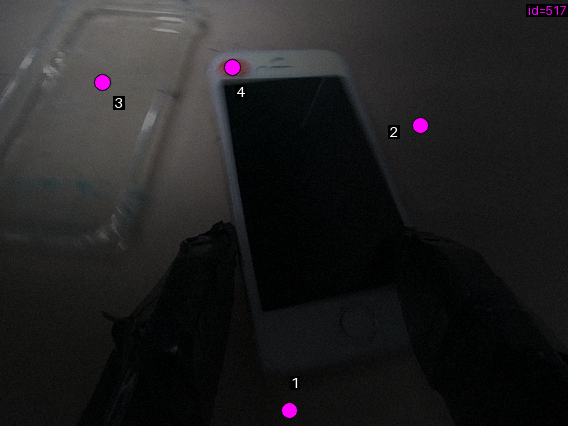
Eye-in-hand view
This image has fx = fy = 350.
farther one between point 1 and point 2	point 2
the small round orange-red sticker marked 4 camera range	142 mm
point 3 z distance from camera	142 mm
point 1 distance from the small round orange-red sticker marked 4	123 mm
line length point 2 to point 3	129 mm
